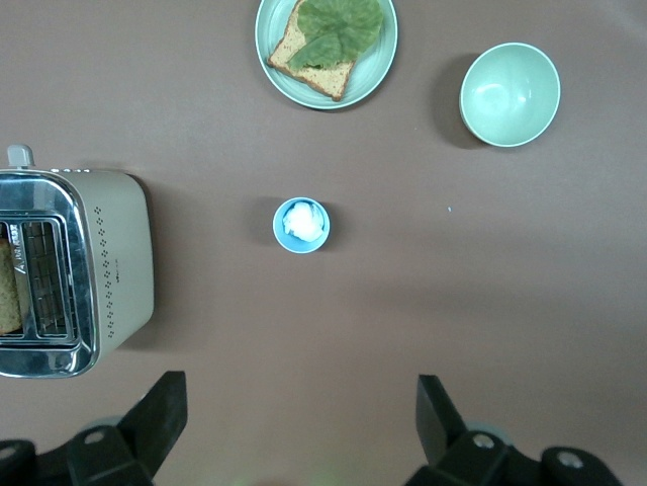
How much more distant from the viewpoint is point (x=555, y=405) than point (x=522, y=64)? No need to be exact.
5 inches

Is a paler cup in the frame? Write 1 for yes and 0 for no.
1

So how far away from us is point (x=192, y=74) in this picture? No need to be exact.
23 inches

